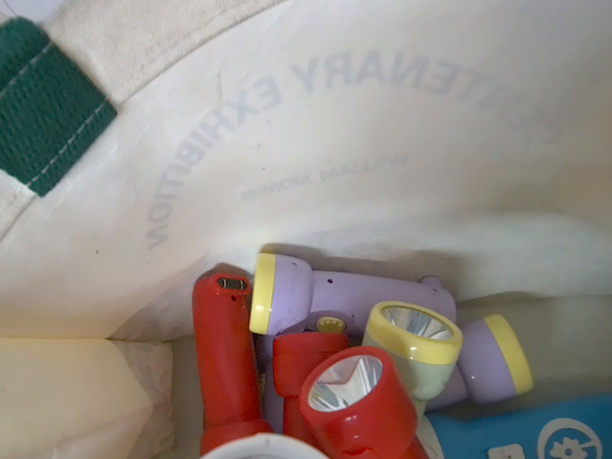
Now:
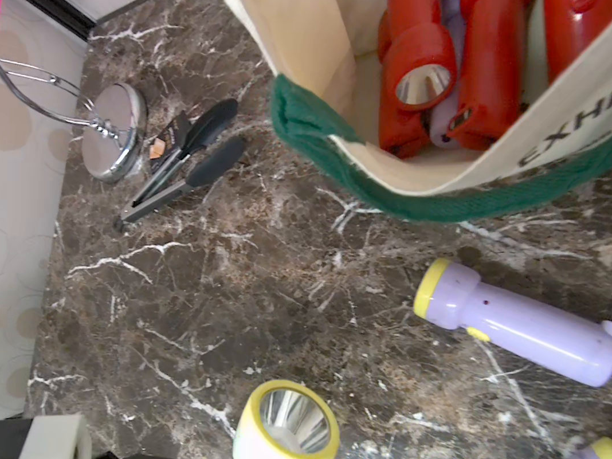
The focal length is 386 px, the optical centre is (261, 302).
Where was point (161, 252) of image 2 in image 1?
out of view
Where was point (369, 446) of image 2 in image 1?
out of view
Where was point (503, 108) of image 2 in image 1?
out of view
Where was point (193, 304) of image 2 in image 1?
out of view
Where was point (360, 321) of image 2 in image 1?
out of view
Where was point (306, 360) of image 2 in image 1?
out of view
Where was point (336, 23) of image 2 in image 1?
[127, 421]
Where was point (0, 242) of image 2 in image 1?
out of view
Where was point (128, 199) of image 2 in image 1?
out of view
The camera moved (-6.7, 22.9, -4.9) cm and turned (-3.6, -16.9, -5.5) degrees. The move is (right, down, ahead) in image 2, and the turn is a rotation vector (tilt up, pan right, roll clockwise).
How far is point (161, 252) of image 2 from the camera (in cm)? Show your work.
In image 1: out of view, so can't triangulate
Depth by eye ≈ 53.0 cm
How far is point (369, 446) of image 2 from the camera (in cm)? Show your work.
In image 1: out of view, so can't triangulate
Depth by eye ≈ 33.8 cm
